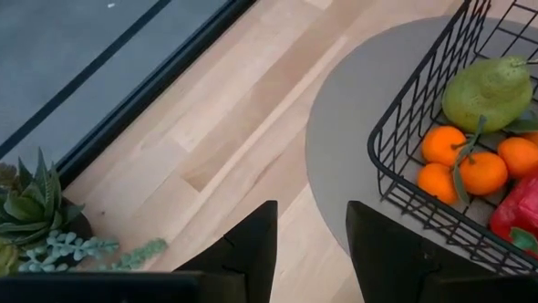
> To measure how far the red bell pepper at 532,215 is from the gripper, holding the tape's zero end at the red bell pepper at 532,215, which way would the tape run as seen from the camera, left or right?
left
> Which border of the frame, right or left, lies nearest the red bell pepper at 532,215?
right
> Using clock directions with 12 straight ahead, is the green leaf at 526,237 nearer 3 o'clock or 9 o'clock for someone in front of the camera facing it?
9 o'clock
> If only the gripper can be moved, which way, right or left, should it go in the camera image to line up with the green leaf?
right
